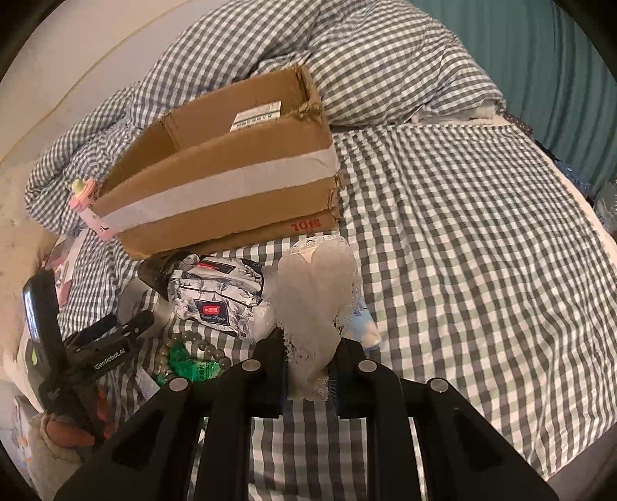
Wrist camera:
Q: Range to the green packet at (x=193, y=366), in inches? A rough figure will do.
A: Roughly 8 in
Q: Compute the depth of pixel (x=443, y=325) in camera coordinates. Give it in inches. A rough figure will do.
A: Roughly 7 in
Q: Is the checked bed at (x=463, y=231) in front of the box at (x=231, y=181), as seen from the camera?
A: No
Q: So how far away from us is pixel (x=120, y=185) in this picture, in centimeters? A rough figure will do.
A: Roughly 18 cm
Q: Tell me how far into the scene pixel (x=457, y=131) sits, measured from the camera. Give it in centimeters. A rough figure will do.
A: Roughly 34 cm
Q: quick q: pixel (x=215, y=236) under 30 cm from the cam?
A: Yes
